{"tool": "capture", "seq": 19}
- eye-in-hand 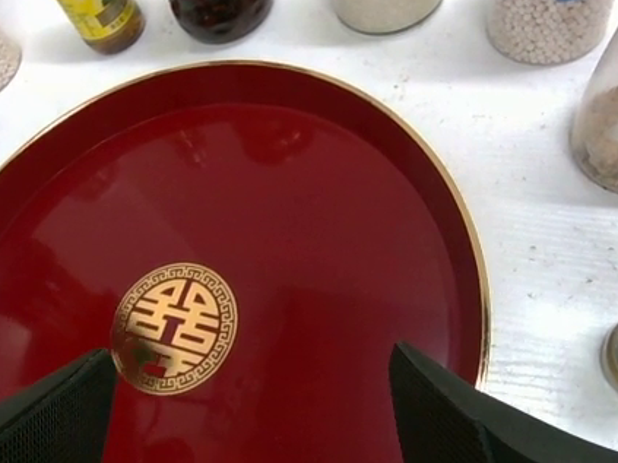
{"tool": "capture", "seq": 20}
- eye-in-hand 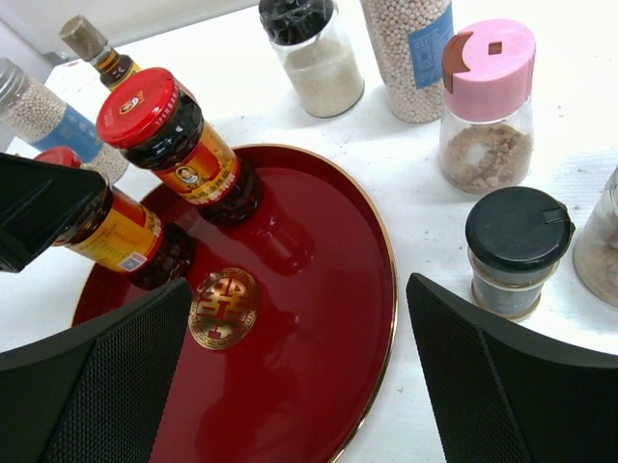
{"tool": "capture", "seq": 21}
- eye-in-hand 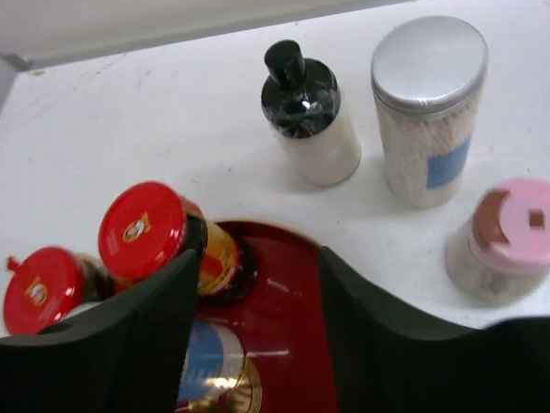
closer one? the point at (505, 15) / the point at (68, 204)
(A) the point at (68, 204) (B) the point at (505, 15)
(B) the point at (505, 15)
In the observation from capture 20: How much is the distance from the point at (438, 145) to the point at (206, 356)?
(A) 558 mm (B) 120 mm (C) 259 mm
(C) 259 mm
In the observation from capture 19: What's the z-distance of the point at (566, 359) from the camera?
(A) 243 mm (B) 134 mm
(A) 243 mm
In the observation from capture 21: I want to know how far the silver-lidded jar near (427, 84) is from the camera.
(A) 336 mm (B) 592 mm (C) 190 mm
(C) 190 mm
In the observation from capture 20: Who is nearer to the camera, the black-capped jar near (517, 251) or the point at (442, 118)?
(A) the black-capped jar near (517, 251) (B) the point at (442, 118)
(A) the black-capped jar near (517, 251)
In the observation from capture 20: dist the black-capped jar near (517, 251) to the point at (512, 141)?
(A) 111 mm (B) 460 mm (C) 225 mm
(A) 111 mm
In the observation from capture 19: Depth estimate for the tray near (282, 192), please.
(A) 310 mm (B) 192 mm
(A) 310 mm
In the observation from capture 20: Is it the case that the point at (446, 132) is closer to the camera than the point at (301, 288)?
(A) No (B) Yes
(B) Yes
